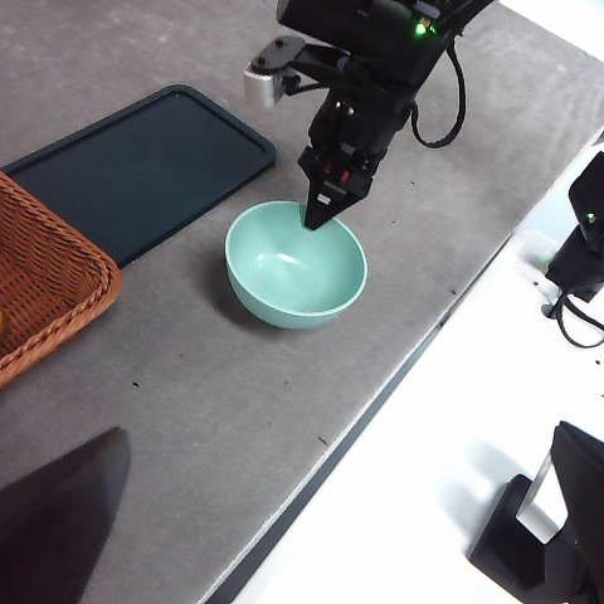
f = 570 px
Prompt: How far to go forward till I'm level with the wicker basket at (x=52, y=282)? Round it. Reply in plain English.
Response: The gripper's remaining advance to be level with the wicker basket at (x=52, y=282) is 14 inches.

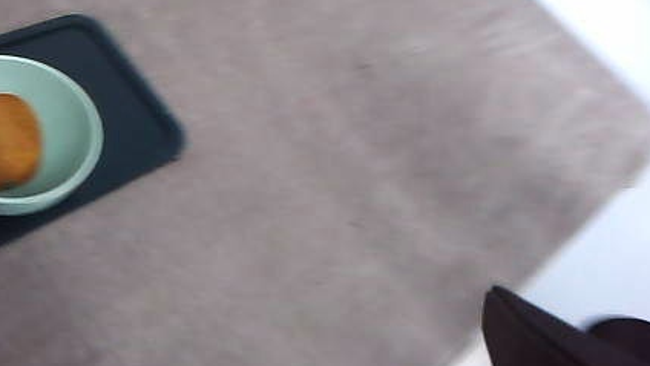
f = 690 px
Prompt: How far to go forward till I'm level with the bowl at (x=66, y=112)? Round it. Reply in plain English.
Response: The gripper's remaining advance to be level with the bowl at (x=66, y=112) is 15 inches.

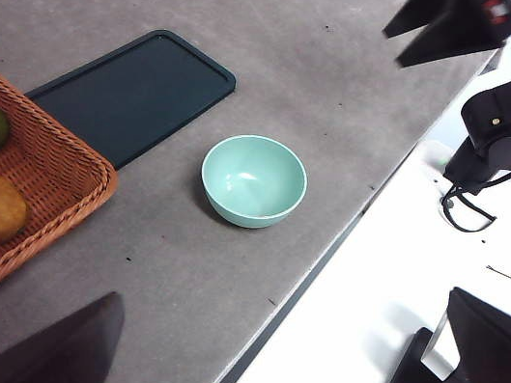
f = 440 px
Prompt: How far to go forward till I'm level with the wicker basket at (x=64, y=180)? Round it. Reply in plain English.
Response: The gripper's remaining advance to be level with the wicker basket at (x=64, y=180) is 14 inches.

